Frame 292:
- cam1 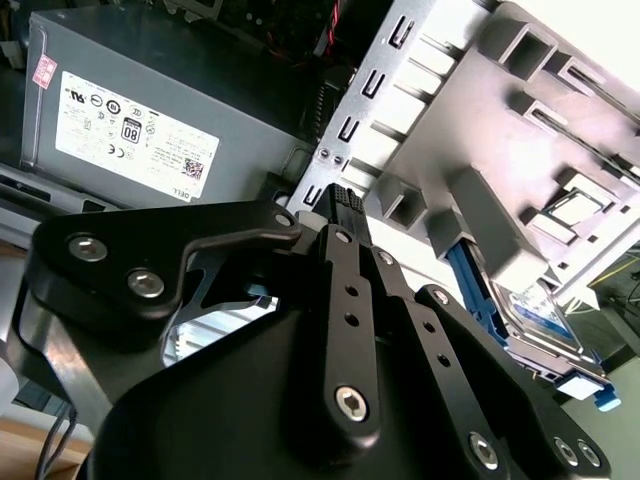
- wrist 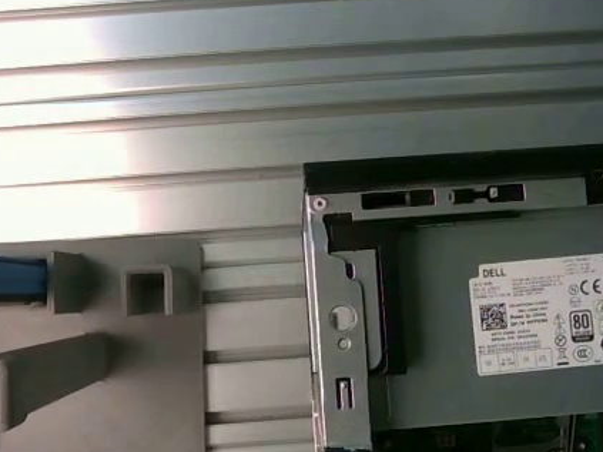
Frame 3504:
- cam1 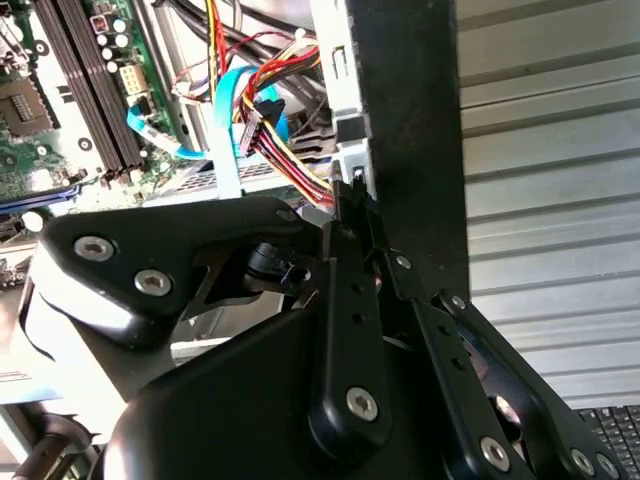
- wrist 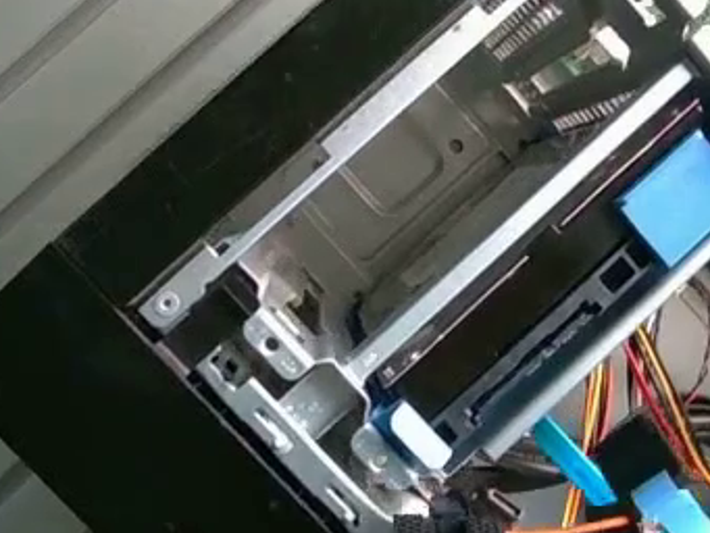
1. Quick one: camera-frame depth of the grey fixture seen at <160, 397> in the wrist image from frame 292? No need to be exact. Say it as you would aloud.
Thirty-six centimetres
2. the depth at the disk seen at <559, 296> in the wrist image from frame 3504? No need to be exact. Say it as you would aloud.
Nineteen centimetres
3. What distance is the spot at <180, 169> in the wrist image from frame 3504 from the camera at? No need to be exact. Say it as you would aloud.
Sixteen centimetres
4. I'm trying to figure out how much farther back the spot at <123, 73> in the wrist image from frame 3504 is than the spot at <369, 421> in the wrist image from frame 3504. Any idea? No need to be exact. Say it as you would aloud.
Fifteen centimetres
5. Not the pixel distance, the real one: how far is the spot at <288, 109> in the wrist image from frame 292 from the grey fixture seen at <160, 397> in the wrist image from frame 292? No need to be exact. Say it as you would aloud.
Twenty-one centimetres
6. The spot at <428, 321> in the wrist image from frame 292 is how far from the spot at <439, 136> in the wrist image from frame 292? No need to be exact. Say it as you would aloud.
Twenty centimetres
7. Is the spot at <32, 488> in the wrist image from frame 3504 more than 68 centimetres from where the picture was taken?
No
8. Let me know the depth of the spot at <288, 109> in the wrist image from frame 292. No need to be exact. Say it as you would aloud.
Thirty-nine centimetres
